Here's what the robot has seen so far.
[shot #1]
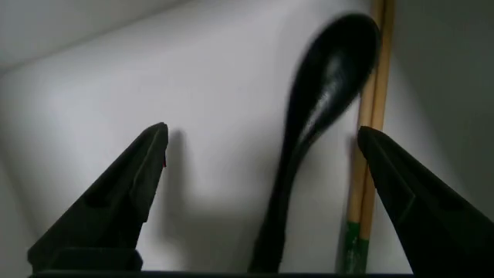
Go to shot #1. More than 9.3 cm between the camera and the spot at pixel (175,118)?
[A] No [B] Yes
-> B
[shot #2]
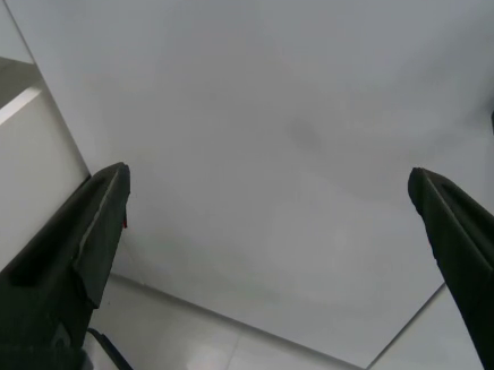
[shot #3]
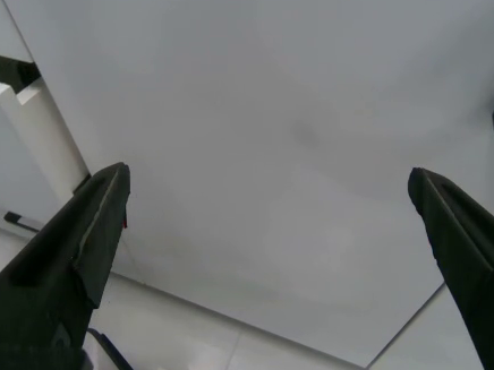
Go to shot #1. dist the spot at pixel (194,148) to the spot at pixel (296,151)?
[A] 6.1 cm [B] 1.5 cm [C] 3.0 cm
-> A
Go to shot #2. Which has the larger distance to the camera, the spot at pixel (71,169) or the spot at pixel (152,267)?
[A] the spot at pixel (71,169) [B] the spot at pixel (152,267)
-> B
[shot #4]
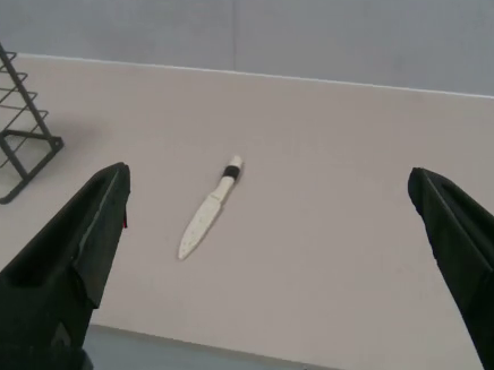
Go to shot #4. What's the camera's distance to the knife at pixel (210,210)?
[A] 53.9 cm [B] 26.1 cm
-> A
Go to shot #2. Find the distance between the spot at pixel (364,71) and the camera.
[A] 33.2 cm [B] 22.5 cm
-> B
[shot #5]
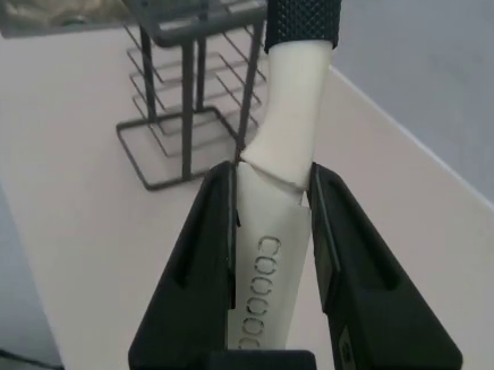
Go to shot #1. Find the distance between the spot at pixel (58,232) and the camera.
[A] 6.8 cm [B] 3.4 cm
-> A
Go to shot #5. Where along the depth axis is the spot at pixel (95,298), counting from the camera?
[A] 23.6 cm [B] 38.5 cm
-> B
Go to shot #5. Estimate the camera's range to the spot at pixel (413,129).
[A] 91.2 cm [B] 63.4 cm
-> B
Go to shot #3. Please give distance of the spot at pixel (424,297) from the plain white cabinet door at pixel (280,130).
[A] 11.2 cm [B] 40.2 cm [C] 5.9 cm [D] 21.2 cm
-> D
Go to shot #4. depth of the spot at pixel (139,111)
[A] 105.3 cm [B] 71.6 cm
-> B
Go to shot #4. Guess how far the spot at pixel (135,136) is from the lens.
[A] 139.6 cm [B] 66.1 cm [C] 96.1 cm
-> B
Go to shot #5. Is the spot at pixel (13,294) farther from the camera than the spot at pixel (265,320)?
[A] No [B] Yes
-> B
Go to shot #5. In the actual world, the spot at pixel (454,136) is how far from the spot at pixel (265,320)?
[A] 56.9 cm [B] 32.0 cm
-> A
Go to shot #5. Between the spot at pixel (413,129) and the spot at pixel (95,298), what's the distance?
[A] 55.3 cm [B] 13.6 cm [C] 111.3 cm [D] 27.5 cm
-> A
